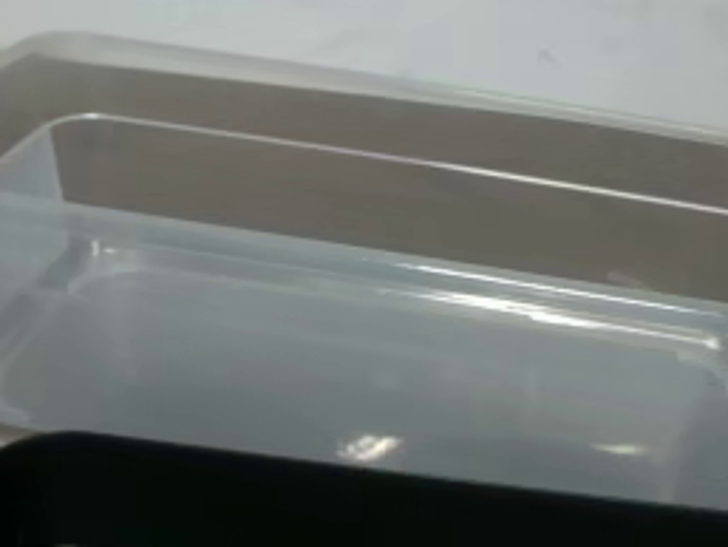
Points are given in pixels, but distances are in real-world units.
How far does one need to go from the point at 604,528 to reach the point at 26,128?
25.9 centimetres

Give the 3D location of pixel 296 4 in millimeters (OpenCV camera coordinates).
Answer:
(-40, -168, 586)

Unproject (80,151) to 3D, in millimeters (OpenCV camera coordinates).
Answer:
(-113, -50, 396)

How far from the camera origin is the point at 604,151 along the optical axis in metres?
0.355

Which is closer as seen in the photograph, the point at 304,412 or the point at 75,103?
the point at 304,412

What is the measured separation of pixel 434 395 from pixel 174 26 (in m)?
0.405

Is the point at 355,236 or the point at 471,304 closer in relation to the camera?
the point at 471,304

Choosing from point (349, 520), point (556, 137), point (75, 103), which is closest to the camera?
point (349, 520)

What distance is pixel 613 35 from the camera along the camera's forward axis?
561 mm

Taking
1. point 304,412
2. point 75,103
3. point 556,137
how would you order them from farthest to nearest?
1. point 75,103
2. point 556,137
3. point 304,412

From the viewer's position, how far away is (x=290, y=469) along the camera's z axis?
10.81 inches

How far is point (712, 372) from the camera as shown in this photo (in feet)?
0.836

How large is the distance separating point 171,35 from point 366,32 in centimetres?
12.6

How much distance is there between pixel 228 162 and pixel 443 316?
0.163m

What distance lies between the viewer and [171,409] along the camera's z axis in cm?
31.1

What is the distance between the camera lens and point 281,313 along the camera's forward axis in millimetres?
276

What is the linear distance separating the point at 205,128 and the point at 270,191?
0.036 metres

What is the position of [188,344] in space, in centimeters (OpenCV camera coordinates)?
(-5.2, 2.2, 29.3)

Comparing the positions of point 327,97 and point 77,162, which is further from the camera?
point 77,162

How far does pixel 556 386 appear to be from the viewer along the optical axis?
0.881 feet

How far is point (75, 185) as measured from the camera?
0.402 meters

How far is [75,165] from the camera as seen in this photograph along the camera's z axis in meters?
0.397
